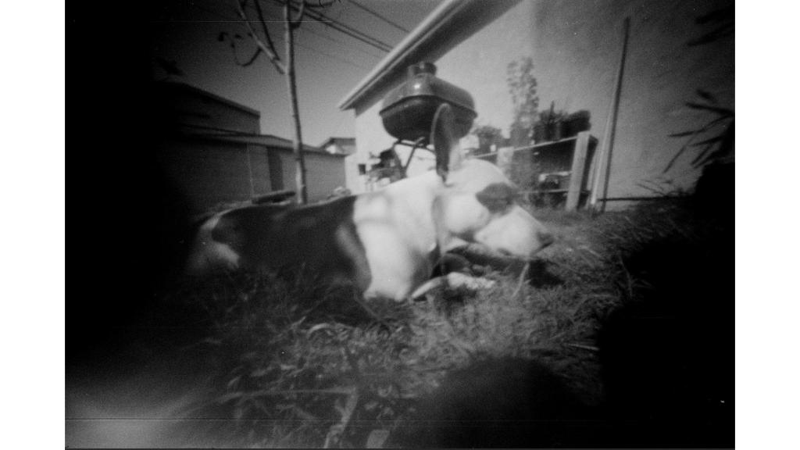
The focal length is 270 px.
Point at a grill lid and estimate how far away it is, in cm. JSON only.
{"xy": [424, 104], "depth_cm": 131.4}
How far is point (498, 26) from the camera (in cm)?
130.7
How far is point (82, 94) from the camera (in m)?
1.33
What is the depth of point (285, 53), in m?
1.32
